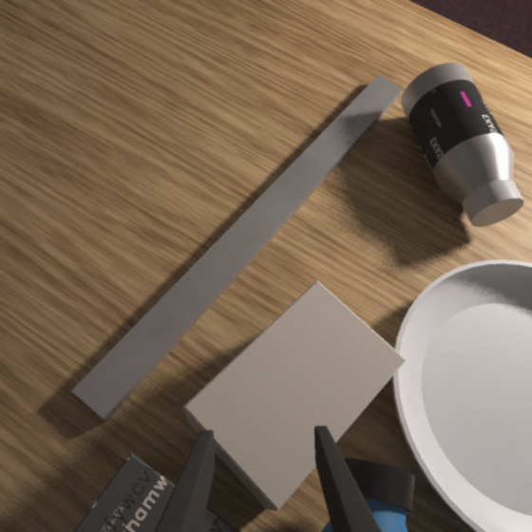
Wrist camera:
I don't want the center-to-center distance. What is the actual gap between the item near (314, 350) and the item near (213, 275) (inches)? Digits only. 1.2
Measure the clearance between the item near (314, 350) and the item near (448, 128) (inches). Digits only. 4.2
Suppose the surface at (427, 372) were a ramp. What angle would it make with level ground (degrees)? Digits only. 0
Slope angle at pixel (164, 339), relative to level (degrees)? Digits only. 0
